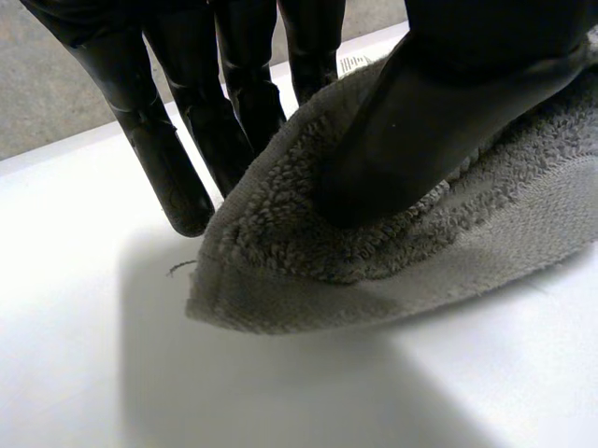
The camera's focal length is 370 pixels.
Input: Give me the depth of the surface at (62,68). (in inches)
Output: It's about 19.6in away.
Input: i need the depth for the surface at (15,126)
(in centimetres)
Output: Roughly 49.8cm from the viewpoint.
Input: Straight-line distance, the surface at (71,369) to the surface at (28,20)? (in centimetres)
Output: ~49.9cm
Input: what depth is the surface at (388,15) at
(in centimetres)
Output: Somewhere near 67.7cm.
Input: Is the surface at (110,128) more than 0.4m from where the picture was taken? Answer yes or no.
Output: Yes
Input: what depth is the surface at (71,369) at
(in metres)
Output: Around 0.178m.
